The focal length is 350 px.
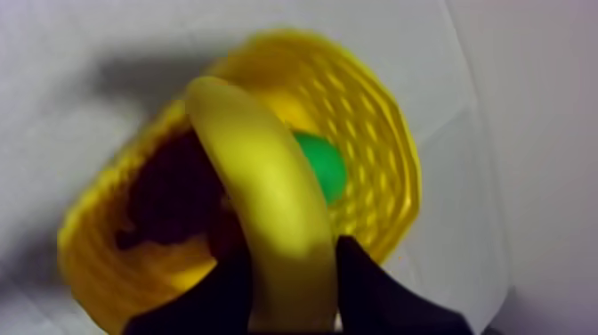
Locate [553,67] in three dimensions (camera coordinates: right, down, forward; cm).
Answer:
(27.4, -11.4, 30.6)

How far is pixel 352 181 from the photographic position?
283mm

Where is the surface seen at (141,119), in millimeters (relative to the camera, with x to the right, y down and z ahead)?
(-124, -36, 233)

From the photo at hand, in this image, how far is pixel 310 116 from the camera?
0.287 metres

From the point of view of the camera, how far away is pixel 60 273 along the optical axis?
21.7cm

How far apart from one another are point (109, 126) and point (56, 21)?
0.092m

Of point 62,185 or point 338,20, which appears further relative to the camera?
point 338,20

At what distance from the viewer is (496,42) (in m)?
0.349

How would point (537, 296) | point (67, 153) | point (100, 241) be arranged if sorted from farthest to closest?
point (537, 296), point (67, 153), point (100, 241)

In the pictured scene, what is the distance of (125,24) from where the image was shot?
213mm

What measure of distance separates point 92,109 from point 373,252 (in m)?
0.230

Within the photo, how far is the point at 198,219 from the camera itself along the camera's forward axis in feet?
0.757

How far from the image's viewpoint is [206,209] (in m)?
0.231

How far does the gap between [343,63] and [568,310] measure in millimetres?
630

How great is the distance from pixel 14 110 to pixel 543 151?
553mm

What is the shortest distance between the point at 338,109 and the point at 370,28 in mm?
114

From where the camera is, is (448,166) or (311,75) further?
(448,166)

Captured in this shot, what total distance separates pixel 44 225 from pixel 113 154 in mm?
82

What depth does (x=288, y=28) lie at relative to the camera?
27.5 centimetres

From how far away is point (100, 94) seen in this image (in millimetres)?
214

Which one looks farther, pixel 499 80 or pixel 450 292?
pixel 450 292

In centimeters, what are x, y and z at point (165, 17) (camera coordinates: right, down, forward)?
(-10.8, -11.3, 22.6)

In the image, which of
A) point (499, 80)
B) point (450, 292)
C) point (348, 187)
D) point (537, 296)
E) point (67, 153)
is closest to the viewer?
point (67, 153)
